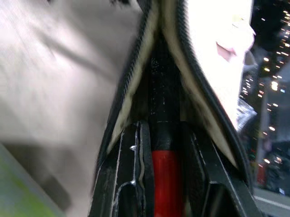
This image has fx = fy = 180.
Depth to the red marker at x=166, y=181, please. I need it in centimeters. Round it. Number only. 8
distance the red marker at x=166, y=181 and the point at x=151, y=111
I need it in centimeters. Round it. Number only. 3
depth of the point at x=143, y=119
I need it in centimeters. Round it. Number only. 10
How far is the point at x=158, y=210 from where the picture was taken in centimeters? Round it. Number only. 7
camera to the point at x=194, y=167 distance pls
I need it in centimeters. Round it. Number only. 7
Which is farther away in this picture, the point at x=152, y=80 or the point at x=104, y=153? point at x=152, y=80
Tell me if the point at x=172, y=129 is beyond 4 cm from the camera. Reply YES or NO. YES
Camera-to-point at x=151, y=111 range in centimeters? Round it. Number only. 9
